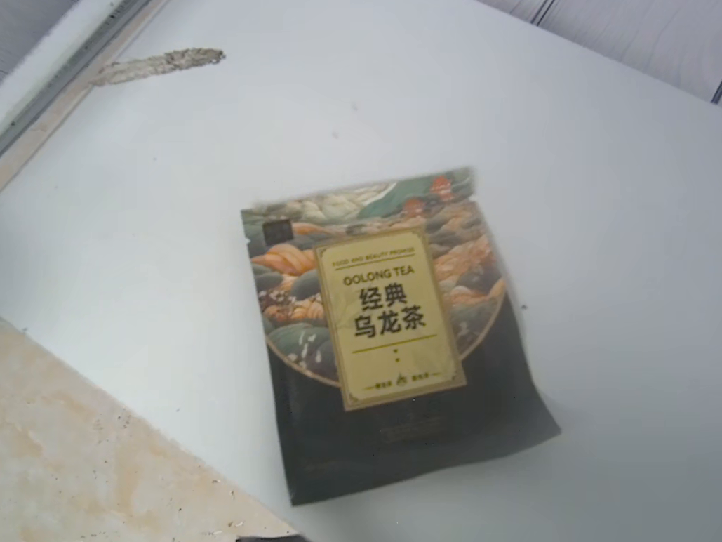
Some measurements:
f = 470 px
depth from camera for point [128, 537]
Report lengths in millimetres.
Roughly 406 millimetres.
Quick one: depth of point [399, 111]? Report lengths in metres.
Estimated at 0.181 metres.
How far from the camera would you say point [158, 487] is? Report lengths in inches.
That's 16.7 inches.
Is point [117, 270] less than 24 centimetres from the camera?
yes
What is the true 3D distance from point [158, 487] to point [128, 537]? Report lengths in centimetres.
About 4.7 centimetres.
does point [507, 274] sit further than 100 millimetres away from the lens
yes
